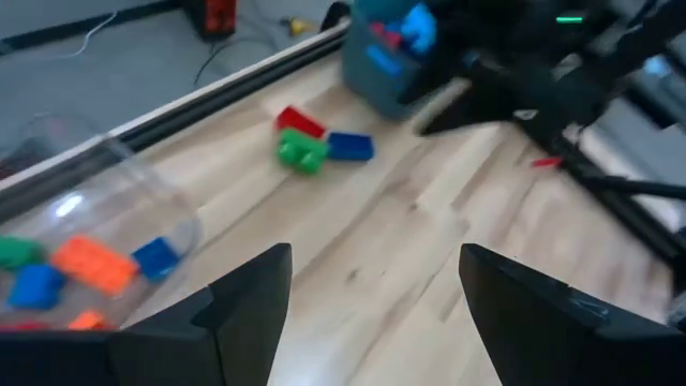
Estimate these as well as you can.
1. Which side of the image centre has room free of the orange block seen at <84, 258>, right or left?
right
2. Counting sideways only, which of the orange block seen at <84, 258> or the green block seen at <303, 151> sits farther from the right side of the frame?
the orange block
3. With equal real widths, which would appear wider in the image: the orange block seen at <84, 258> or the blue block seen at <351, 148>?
the orange block
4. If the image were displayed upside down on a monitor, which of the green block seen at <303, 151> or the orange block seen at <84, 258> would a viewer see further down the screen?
the green block
